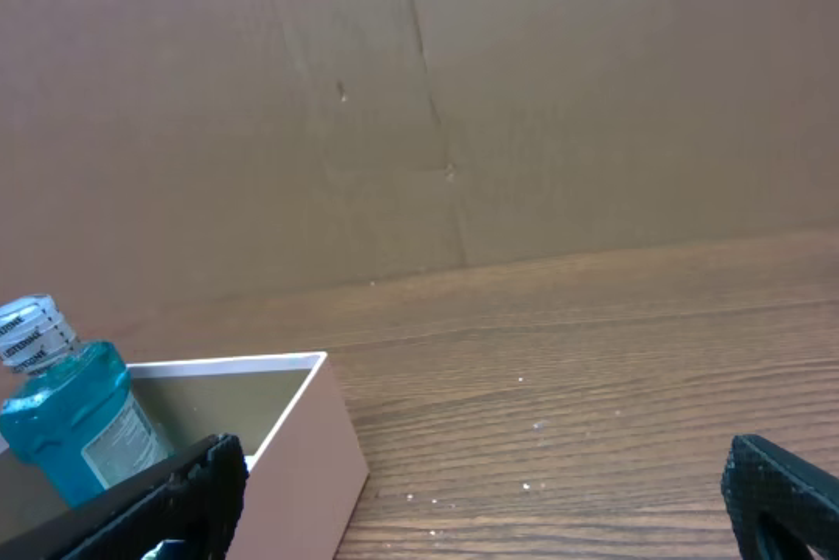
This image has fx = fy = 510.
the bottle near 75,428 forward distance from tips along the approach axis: 0.14m.
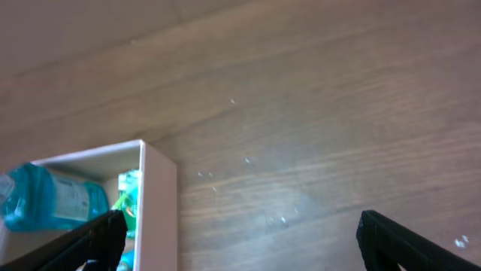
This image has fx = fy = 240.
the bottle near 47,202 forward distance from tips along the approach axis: 0.15m.
